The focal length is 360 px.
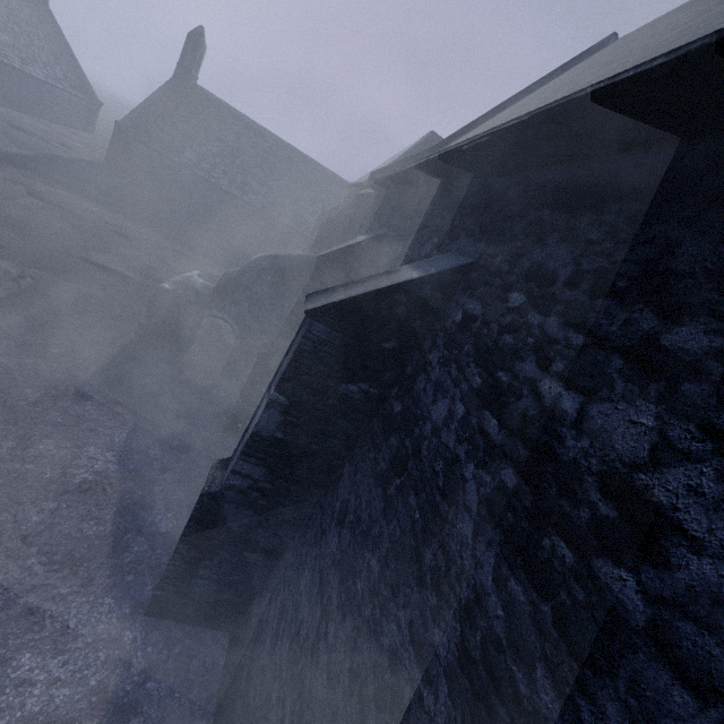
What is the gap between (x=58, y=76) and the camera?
105 ft

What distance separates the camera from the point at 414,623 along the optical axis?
2.11 meters

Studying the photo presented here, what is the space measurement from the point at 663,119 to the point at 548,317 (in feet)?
3.56

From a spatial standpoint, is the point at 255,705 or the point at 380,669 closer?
the point at 380,669

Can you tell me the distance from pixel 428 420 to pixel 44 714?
4989 millimetres

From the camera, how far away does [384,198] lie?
9469mm

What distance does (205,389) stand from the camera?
991 cm

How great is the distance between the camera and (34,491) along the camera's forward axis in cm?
547

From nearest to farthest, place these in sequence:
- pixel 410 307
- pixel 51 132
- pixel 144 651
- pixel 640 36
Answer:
1. pixel 410 307
2. pixel 144 651
3. pixel 640 36
4. pixel 51 132

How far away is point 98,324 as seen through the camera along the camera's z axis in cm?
995

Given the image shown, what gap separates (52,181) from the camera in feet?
59.8

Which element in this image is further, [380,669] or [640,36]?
[640,36]

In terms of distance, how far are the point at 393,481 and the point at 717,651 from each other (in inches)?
83.4

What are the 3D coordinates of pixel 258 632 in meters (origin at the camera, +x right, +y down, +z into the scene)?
(-1.21, 3.16, 4.23)

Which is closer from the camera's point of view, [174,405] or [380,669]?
[380,669]

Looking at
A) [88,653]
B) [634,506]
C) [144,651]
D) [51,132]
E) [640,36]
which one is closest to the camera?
[634,506]

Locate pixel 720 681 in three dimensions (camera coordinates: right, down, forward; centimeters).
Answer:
(99, 89, 100)

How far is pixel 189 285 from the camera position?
10.7 meters

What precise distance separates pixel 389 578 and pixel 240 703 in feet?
9.53

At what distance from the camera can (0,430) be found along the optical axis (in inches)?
236

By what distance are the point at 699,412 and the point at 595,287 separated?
0.89 m

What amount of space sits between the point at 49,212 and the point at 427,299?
18.3m

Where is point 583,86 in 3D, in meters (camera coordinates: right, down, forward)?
(3.24, -4.04, 5.30)
